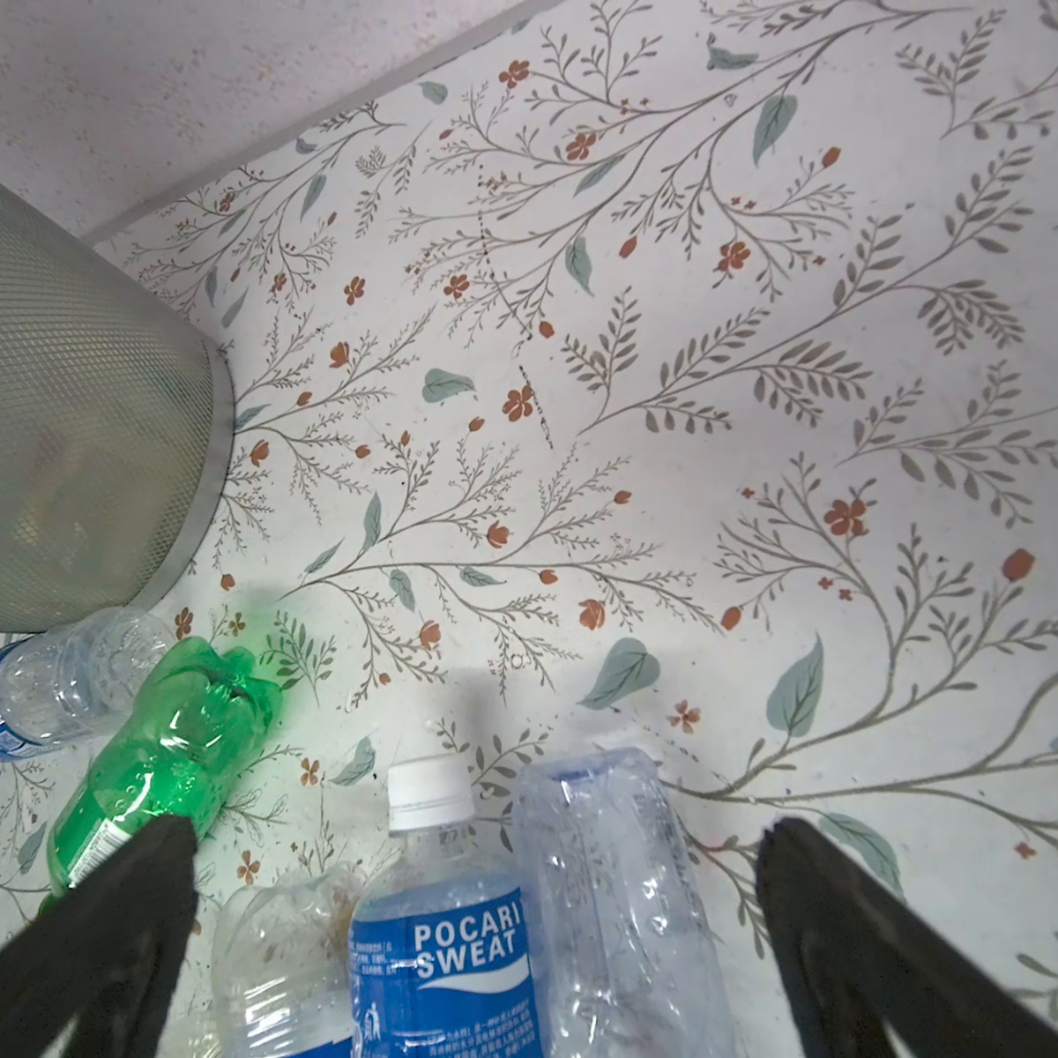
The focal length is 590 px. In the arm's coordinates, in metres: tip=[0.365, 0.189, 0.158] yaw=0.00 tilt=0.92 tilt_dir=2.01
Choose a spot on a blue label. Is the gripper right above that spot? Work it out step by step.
Blue label: at (443, 989)
Spot straight below the gripper: (660, 799)
Offset right in the image ≈ -0.059 m
Offset up in the image ≈ -0.049 m
Image right, in the arm's axes = (cos(yaw), sin(yaw)) = (cos(0.00), sin(0.00)) = (1.000, 0.000)
Image up, in the arm's axes = (-sin(yaw), cos(yaw)) = (0.000, 1.000)
Move = offset right * image right + offset up * image up = -0.059 * (1.000, 0.000) + (-0.049) * (0.000, 1.000) = (-0.059, -0.049) m
Goal = tip + move = (0.365, 0.189) + (-0.059, -0.049) = (0.306, 0.140) m
Distance to move = sqrt((-0.059)^2 + (-0.049)^2) = 0.077 m
Lined up (within 0.02 m)? 0.077 >= 0.02, so no
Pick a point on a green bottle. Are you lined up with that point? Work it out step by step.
Green bottle: at (190, 736)
Spot straight below the gripper: (660, 799)
Offset right in the image ≈ -0.208 m
Offset up in the image ≈ 0.017 m
Image right, in the arm's axes = (cos(yaw), sin(yaw)) = (cos(0.00), sin(0.00)) = (1.000, 0.000)
Image up, in the arm's axes = (-sin(yaw), cos(yaw)) = (0.000, 1.000)
Move = offset right * image right + offset up * image up = -0.208 * (1.000, 0.000) + 0.017 * (0.000, 1.000) = (-0.208, 0.017) m
Goal = tip + move = (0.365, 0.189) + (-0.208, 0.017) = (0.157, 0.206) m
Distance to move = sqrt((-0.208)^2 + 0.017^2) = 0.209 m
Lined up (within 0.02 m)? 0.209 >= 0.02, so no
